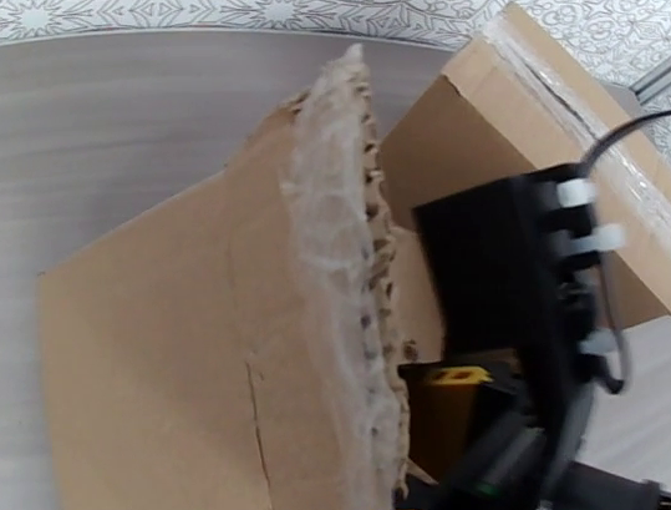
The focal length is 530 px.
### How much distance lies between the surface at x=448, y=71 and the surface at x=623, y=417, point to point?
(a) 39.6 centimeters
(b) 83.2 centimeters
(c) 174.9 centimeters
a

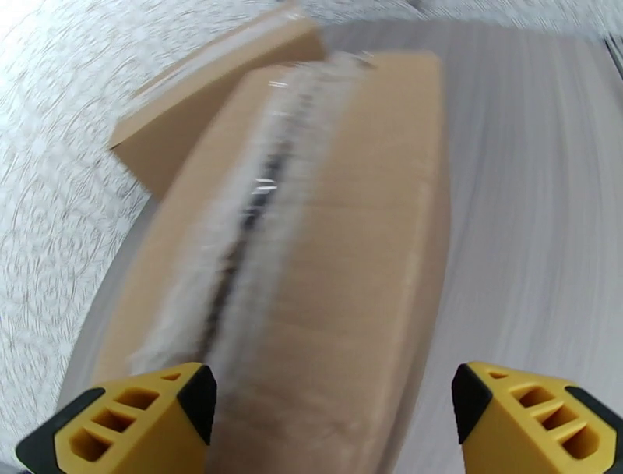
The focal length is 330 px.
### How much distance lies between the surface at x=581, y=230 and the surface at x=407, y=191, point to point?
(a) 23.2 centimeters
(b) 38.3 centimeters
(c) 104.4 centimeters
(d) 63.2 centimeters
a

